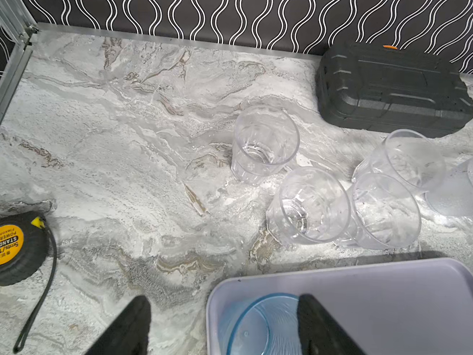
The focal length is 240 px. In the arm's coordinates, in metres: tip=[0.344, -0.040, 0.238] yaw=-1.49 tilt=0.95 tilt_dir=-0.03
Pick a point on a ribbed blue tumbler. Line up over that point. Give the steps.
Ribbed blue tumbler: pixel (259, 349)
Spot straight below the gripper: (199, 305)
Offset right in the picture ≈ 0.071 m
Offset up in the picture ≈ -0.043 m
Picture right, in the arm's axes = (cos(yaw), sin(yaw)) = (cos(-1.49), sin(-1.49)) = (0.081, -0.997)
Picture up, in the arm's axes = (-sin(yaw), cos(yaw)) = (0.997, 0.081)
Move = offset right · picture right + offset up · picture up = 0.071 · (0.081, -0.997) + (-0.043) · (0.997, 0.081) = (-0.037, -0.074) m
Goal = tip + move = (0.344, -0.040) + (-0.037, -0.074) = (0.307, -0.114) m
Distance to move = √((-0.037)² + (-0.074)²) = 0.083 m
Lined up before the move (within 0.02 m)? 0.083 ≥ 0.02, so no
